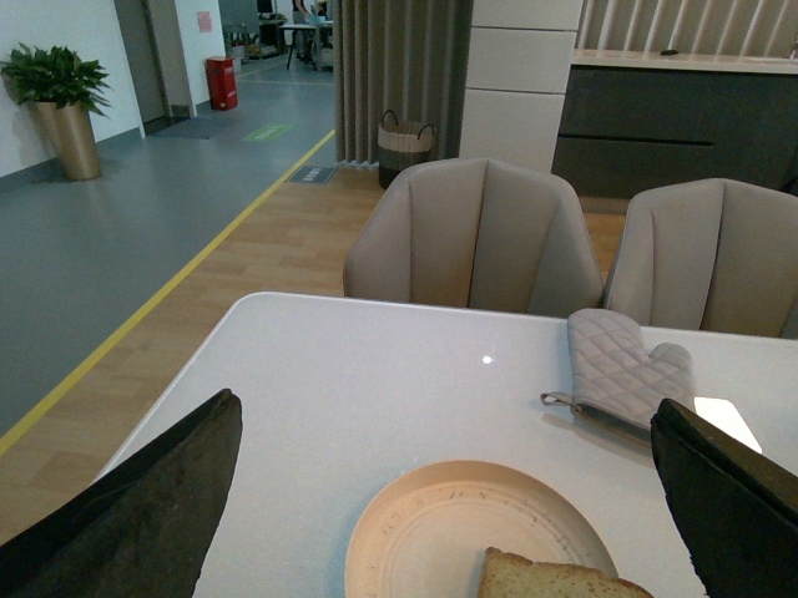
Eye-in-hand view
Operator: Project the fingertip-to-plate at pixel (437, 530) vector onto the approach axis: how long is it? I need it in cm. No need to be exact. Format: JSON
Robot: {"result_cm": 22}
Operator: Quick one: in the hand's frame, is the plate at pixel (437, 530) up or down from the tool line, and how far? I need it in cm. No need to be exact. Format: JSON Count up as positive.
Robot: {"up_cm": -34}
